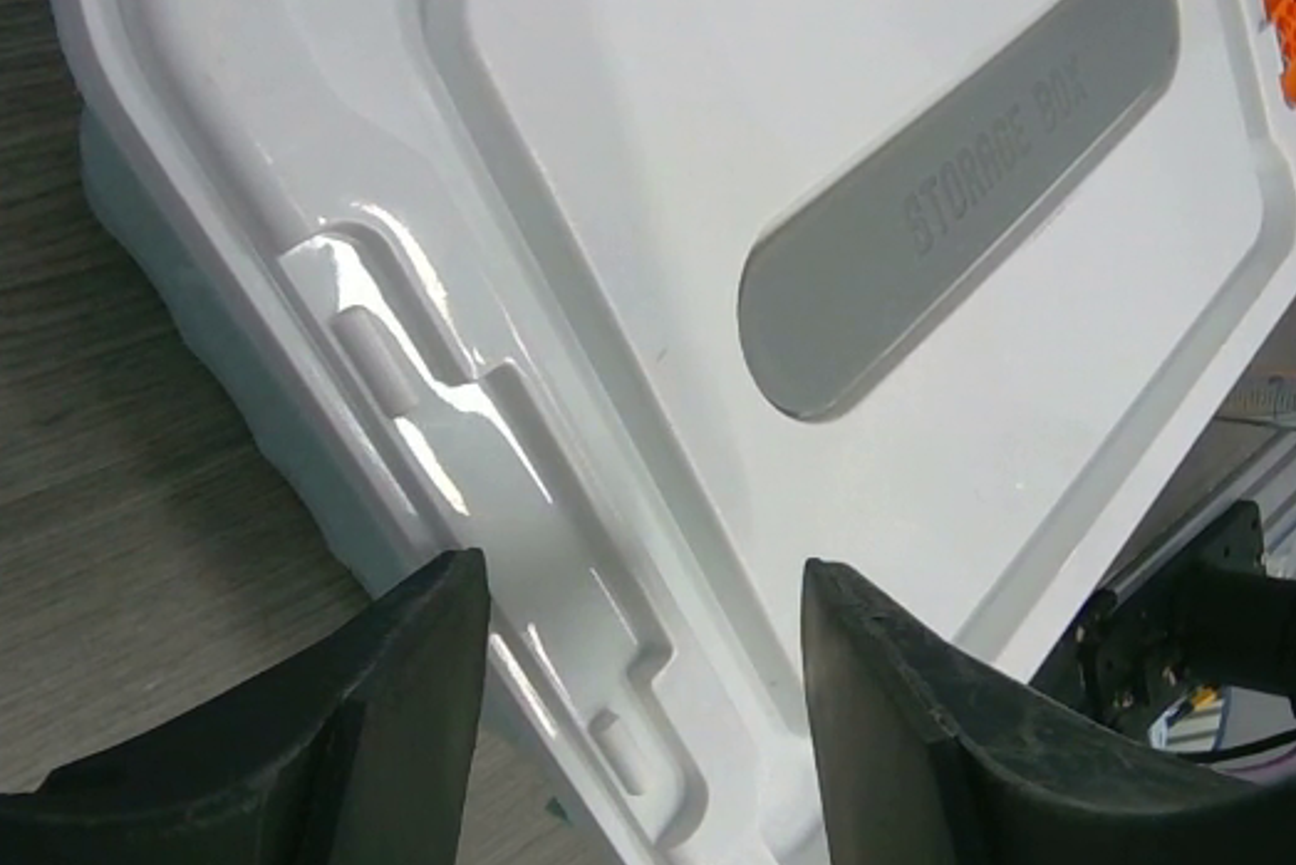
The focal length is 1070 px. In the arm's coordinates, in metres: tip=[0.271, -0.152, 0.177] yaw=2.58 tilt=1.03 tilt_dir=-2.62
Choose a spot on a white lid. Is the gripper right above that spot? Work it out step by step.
White lid: at (506, 80)
Spot straight below the gripper: (586, 560)
Offset right in the picture ≈ -0.015 m
Offset up in the picture ≈ 0.066 m
Picture right, in the arm's axes = (cos(yaw), sin(yaw)) = (cos(2.58), sin(2.58)) = (-0.846, 0.533)
Picture up, in the arm's axes = (-sin(yaw), cos(yaw)) = (-0.533, -0.846)
Move = offset right * picture right + offset up * picture up = -0.015 * (-0.846, 0.533) + 0.066 * (-0.533, -0.846) = (-0.022, -0.064) m
Goal = tip + move = (0.271, -0.152) + (-0.022, -0.064) = (0.249, -0.216) m
Length of the move = sqrt((-0.022)^2 + (-0.064)^2) = 0.068 m
Lined up (within 0.02 m)? 0.068 >= 0.02, so no
